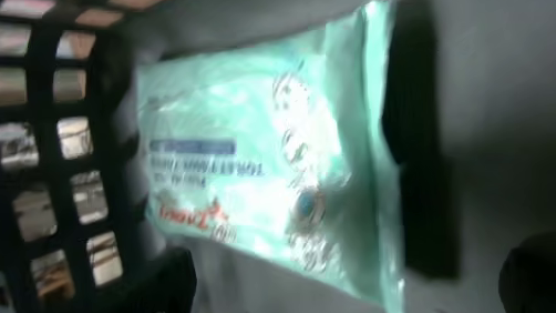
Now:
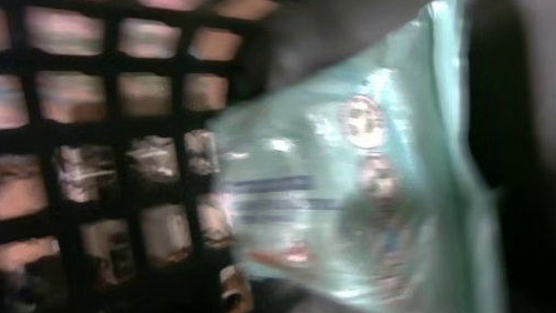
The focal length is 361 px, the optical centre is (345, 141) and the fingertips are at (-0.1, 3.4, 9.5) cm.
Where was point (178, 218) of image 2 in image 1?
[46, 202]
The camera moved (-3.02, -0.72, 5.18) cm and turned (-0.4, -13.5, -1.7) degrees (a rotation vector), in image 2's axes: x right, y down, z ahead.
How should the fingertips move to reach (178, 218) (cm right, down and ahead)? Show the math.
Same point in image 1: (46, 202)
Lens distortion: small
With the camera's turn undone = (46, 202) rotated by (0.4, 13.5, 1.7) degrees = (167, 184)
Parallax in y = 184 − 218 = -34 px
Pixels from centre = 184 − 141 = 43 px
Depth = (focal length × move down − pixels from centre × move ahead) ÷ parallax = (361 × (-0.72) − 43 × 5.18) ÷ (-34) = (-259.92 − 222.74) ÷ (-34) = -482.66 ÷ (-34) = 14.2 cm
Right of the camera = (x − centre x) × depth ÷ focal length = (178 − 345) × 14.2 ÷ 361 = -6.6 cm
Down from the camera = (y − centre y) × depth ÷ focal length = (218 − 141) × 14.2 ÷ 361 = 3.0 cm
From the fingertips = (right, down, depth) − fingertips = (-6.6, 3.0, 14.2) − (-0.1, 3.4, 9.5) = (-6.5, -0.4, 4.7) cm
Between the fingers? no
